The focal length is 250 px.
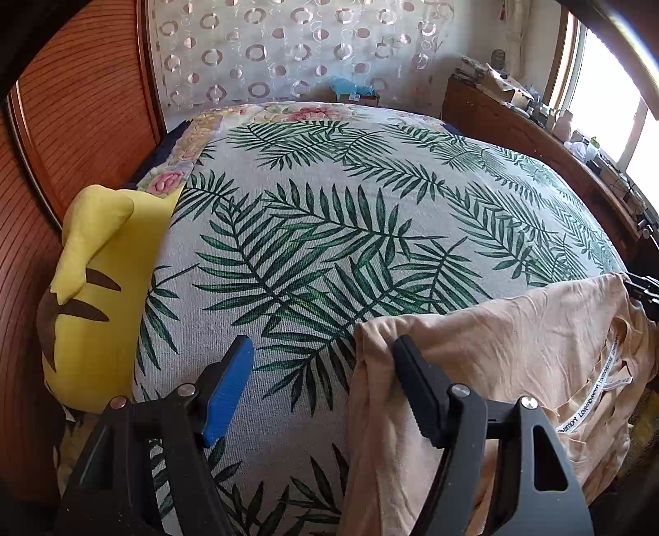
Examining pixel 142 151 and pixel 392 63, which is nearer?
pixel 142 151

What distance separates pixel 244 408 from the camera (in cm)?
10.3

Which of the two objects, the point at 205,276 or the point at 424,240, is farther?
the point at 424,240

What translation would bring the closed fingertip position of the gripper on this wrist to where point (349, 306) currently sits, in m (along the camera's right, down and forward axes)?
(0.014, -0.019, 0.007)

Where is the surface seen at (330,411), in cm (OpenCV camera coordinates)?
(0.3, 6.1, 10.5)

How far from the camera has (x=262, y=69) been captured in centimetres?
128.1

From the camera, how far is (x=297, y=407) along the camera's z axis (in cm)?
10.5

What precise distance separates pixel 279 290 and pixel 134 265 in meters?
0.281

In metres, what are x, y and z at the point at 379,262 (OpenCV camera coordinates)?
(0.035, -0.010, 0.156)

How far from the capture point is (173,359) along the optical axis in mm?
111

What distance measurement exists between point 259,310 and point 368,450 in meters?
0.088

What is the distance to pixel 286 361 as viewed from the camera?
0.118 meters

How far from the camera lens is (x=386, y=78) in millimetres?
1426

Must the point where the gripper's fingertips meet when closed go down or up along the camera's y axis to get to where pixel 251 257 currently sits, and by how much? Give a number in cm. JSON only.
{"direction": "up", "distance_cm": 4.7}

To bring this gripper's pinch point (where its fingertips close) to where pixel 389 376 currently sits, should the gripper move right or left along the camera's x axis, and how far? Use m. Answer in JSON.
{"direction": "right", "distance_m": 0.029}

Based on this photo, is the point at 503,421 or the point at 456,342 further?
the point at 456,342

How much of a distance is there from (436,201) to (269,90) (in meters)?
1.823

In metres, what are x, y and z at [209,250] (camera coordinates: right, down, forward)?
(-0.074, -0.018, 0.154)

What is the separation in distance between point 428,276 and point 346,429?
10.3 cm

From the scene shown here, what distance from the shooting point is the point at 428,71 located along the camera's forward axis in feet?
4.443

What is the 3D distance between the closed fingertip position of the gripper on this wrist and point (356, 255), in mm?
59

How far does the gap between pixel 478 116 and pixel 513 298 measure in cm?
193.1

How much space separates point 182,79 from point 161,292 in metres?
1.978

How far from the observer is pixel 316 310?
13.5cm

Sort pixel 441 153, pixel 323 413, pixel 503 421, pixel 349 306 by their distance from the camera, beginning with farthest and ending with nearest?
pixel 441 153, pixel 349 306, pixel 323 413, pixel 503 421

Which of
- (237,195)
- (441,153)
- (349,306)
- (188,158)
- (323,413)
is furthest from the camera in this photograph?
(188,158)

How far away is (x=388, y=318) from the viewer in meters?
0.122
